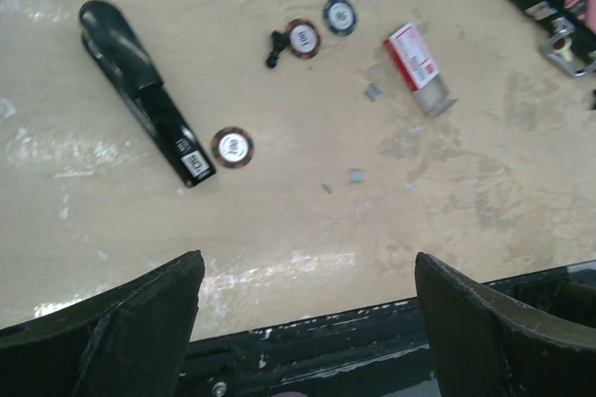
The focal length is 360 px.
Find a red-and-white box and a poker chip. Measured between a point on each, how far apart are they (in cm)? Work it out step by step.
Red-and-white box: pixel (405, 46), depth: about 40.1 cm
Poker chip: pixel (230, 144), depth: about 33.9 cm
Gap across the image: about 21.5 cm
Depth gap = 40.1 - 33.9 = 6.2 cm
Straight-line distance = sqrt(gap across the image^2 + depth gap^2) = sqrt(21.5^2 + 6.2^2) = 22.4 cm
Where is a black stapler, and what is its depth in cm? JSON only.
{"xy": [115, 48], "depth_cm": 24.0}
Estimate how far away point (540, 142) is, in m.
0.535
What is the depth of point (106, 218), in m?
0.302
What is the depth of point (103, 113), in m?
0.295
